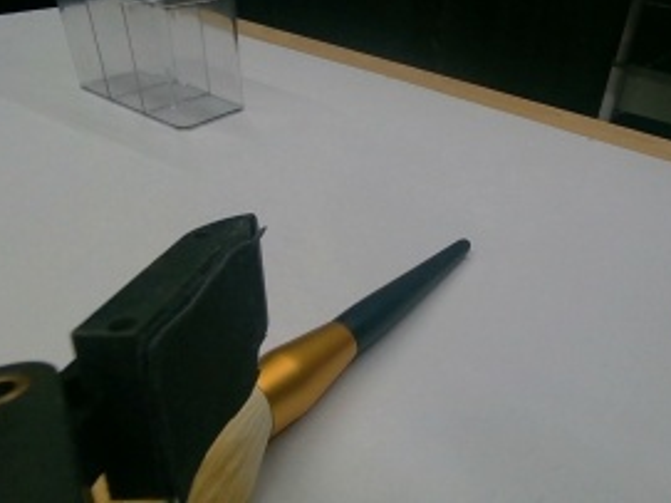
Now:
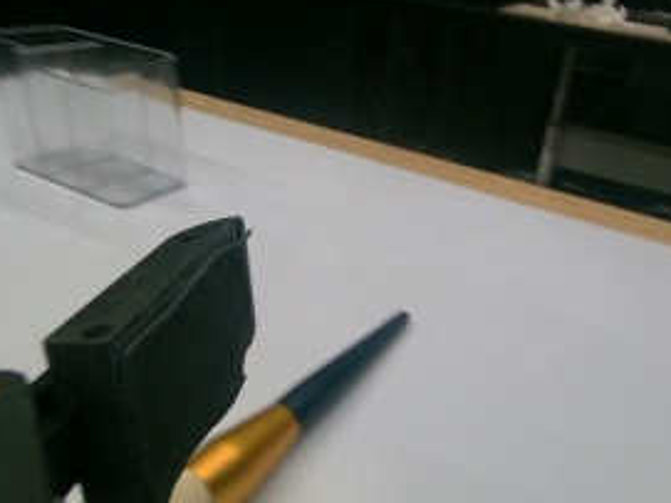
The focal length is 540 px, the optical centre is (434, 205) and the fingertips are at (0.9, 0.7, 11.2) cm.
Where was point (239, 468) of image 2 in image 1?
[297, 382]
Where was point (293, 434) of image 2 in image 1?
[350, 353]
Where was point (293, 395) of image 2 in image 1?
[352, 314]
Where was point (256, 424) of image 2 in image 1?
[315, 340]
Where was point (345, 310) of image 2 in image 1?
[404, 236]
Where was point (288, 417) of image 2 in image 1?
[346, 335]
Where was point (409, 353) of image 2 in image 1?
[468, 280]
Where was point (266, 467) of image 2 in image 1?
[322, 383]
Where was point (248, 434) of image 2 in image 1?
[307, 349]
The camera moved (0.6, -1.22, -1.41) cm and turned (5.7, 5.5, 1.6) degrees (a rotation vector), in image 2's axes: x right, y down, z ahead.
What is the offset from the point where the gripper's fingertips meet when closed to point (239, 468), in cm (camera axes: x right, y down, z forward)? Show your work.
Match in image 1: (297, 382)
Lens distortion: small, but the shift is too small to rely on once the turn is undone
Estimated depth ≈ 18.9 cm
Right of the camera = (x - centre x) * depth / focal length = (239 - 434) * 18.9 / 540 = -6.8 cm
Down from the camera = (y - centre y) * depth / focal length = (468 - 205) * 18.9 / 540 = 9.2 cm
From the fingertips = (right, down, depth) - fingertips = (-6.8, 9.2, 18.9) - (0.9, 0.7, 11.2) = (-7.7, 8.5, 7.7) cm
If I closed now, would that point be between the fingertips? no
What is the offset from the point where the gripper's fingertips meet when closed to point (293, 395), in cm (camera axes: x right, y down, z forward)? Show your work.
Match in image 1: (352, 314)
Lens distortion: small
Without the rotation = (352, 314) rotated by (-5.7, -5.5, -1.6) degrees = (299, 377)
Shift in y = 377 - 395 = -18 px
Pixels from centre = 377 - 205 = 172 px
Depth = (focal length * move down - pixels from centre * move ahead) / shift = (540 * (-1.22) - 172 * (-1.41)) / (-18) = (-658.8 - (-242.52)) / (-18) = -416.28 / (-18) = 23.1 cm
Right of the camera = (x - centre x) * depth / focal length = (293 - 434) * 23.1 / 540 = -6.0 cm
Down from the camera = (y - centre y) * depth / focal length = (395 - 205) * 23.1 / 540 = 8.1 cm
From the fingertips = (right, down, depth) - fingertips = (-6.0, 8.1, 23.1) - (0.9, 0.7, 11.2) = (-6.9, 7.4, 11.9) cm
If I closed now, would that point be between the fingertips? no
